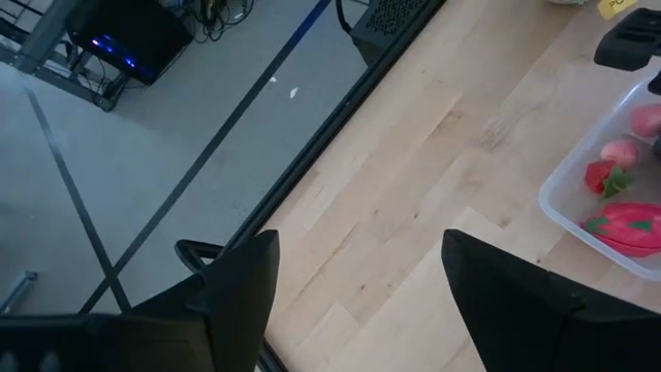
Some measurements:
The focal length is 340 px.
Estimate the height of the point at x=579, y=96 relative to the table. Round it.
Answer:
Its height is 0 cm.
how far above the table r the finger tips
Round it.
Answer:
The tips are 31 cm up.
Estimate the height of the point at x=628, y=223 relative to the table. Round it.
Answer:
Its height is 5 cm.
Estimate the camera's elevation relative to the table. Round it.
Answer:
The camera is at 41 cm.
